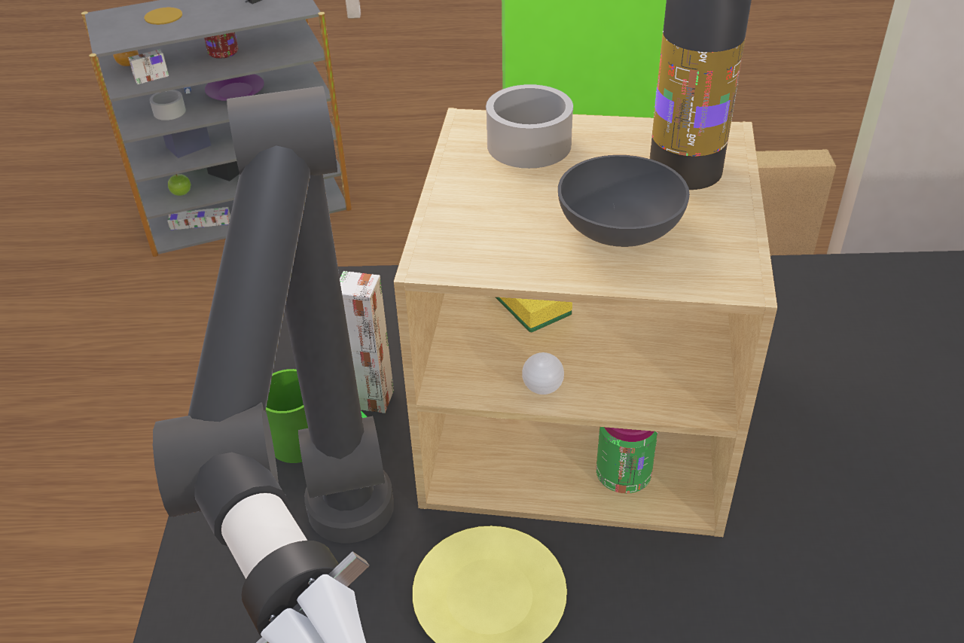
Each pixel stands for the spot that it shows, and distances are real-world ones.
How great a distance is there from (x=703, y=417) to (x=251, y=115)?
1.699 ft

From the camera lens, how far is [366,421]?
3.414ft

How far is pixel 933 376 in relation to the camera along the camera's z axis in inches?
49.04

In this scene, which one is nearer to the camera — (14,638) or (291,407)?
(291,407)

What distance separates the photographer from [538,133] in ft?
3.261

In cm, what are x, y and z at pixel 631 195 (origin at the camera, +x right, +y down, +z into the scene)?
(14.8, -12.5, 96.2)

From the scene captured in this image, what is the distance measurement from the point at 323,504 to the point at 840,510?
578mm

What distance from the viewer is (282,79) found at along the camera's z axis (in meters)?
2.997

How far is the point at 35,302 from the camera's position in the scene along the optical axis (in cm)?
285.9

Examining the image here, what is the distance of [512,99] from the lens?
1.055 m

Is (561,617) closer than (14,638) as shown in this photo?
Yes

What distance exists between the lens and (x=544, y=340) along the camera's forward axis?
1061mm

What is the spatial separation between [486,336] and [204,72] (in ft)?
6.575

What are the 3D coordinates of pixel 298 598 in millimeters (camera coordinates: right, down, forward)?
(-118, 178, 625)

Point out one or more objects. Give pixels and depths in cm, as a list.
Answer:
- ball [543,373]: 97.2 cm
- jar [625,458]: 105.9 cm

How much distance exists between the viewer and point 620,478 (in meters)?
1.083

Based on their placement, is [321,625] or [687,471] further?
[687,471]

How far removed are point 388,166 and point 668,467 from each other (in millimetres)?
2393
